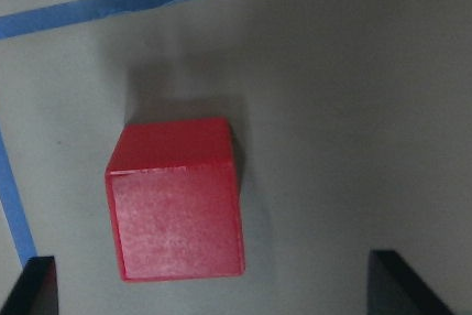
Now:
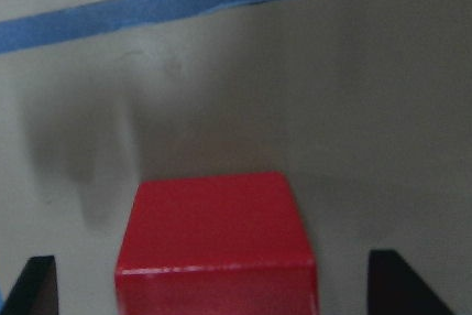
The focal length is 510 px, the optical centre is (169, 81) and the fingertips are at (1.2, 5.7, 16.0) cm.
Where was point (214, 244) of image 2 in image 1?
[172, 156]
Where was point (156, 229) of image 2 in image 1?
[134, 150]
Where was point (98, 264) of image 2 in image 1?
[95, 187]
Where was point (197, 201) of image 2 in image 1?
[163, 134]
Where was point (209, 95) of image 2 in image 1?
[171, 63]
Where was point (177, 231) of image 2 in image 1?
[148, 151]
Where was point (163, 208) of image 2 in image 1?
[139, 139]
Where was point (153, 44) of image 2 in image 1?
[130, 27]
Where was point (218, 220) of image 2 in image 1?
[177, 144]
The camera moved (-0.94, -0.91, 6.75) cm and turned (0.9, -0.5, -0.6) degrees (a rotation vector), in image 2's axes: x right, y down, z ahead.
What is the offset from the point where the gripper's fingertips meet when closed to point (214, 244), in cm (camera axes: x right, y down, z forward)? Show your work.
Same point in image 1: (172, 156)
Lens distortion: small
Without the rotation = (172, 156) rotated by (-0.9, 0.5, 0.6) degrees = (176, 164)
Parallax in y = 164 − 244 = -80 px
Pixels from centre = 164 − 81 = 83 px
Depth = (focal length × move down − pixels from centre × move ahead) / parallax = (510 × (-0.91) − 83 × 6.75) / (-80) = (-464.1 − 560.25) / (-80) = -1024.35 / (-80) = 12.8 cm
Right of the camera = (x − centre x) × depth / focal length = (214 − 169) × 12.8 / 510 = 1.1 cm
Down from the camera = (y − centre y) × depth / focal length = (244 − 81) × 12.8 / 510 = 4.1 cm
Offset = (right, down, depth) − fingertips = (1.1, 4.1, 12.8) − (1.2, 5.7, 16.0) = (-0.1, -1.6, -3.2) cm
Between the fingers? no
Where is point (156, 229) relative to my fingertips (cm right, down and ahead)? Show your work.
Same point in image 1: (134, 150)
Lens distortion: small
Without the rotation = (134, 150) rotated by (-0.9, 0.5, 0.6) degrees = (138, 158)
Parallax in y = 158 − 229 = -71 px
Pixels from centre = 158 − 81 = 77 px
Depth = (focal length × move down − pixels from centre × move ahead) / parallax = (510 × (-0.91) − 77 × 6.75) / (-71) = (-464.1 − 519.75) / (-71) = -983.85 / (-71) = 13.9 cm
Right of the camera = (x − centre x) × depth / focal length = (156 − 169) × 13.9 / 510 = -0.4 cm
Down from the camera = (y − centre y) × depth / focal length = (229 − 81) × 13.9 / 510 = 4.0 cm
Offset = (right, down, depth) − fingertips = (-0.4, 4.0, 13.9) − (1.2, 5.7, 16.0) = (-1.6, -1.7, -2.1) cm
Between the fingers? no
